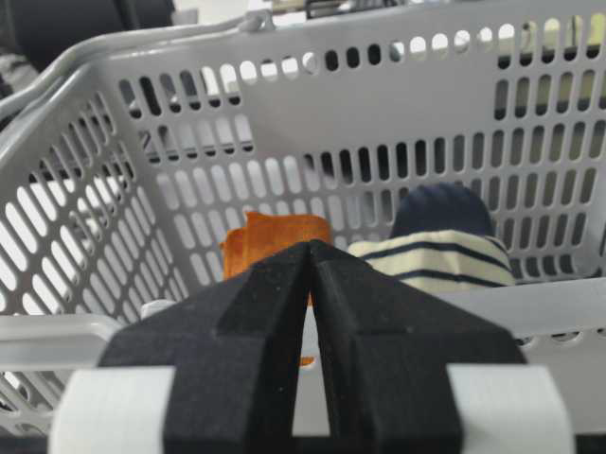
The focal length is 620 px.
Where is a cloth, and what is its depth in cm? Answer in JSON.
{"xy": [445, 205], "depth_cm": 41.0}
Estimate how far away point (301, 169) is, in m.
0.44
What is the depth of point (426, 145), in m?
0.43
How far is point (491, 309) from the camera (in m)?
0.20
